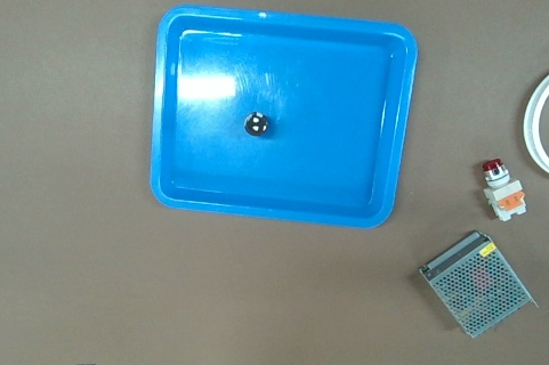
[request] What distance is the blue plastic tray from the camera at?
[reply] The camera is 0.578 m from the blue plastic tray.
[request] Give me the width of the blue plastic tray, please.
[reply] Around 0.334 m across.
